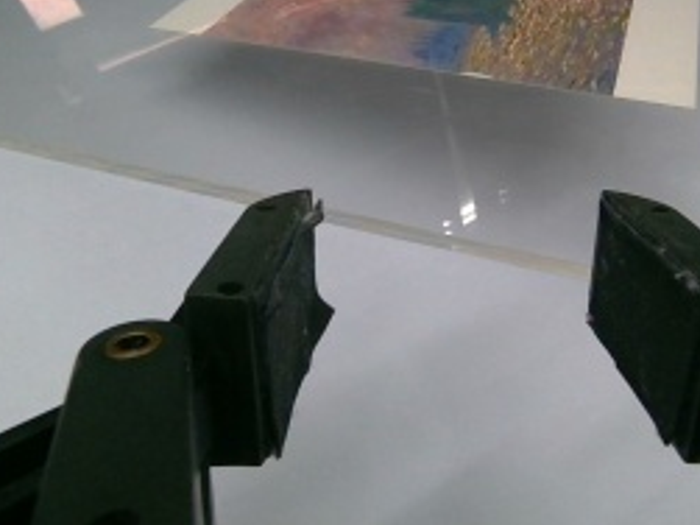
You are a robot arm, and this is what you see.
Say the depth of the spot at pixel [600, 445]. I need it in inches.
Approximately 6.0 in.
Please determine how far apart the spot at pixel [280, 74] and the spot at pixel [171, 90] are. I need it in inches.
Approximately 1.7 in.
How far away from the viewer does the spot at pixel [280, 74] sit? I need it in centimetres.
Approximately 25.1 cm.
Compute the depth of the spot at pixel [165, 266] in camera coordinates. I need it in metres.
Approximately 0.184 m.
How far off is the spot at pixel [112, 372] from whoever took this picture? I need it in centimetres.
Approximately 6.9 cm.
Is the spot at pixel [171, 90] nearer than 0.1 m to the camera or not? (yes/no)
No.
